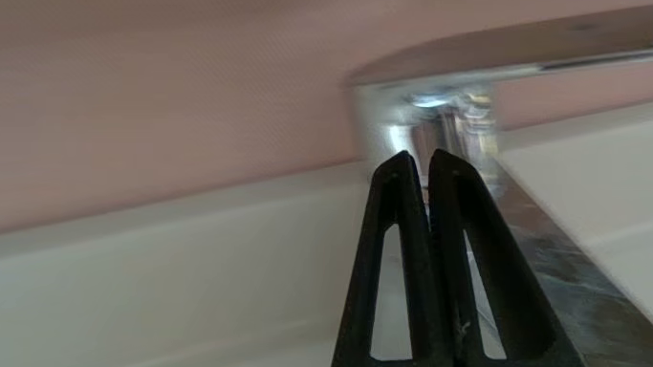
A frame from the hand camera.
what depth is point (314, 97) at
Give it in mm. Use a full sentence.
The depth of point (314, 97) is 269 mm.

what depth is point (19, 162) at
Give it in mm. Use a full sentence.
The depth of point (19, 162) is 250 mm.

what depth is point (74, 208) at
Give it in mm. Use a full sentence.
The depth of point (74, 208) is 268 mm.

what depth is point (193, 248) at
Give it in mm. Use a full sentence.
The depth of point (193, 248) is 281 mm.

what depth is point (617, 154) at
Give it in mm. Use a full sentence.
The depth of point (617, 154) is 322 mm.

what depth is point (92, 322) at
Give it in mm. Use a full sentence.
The depth of point (92, 322) is 289 mm.

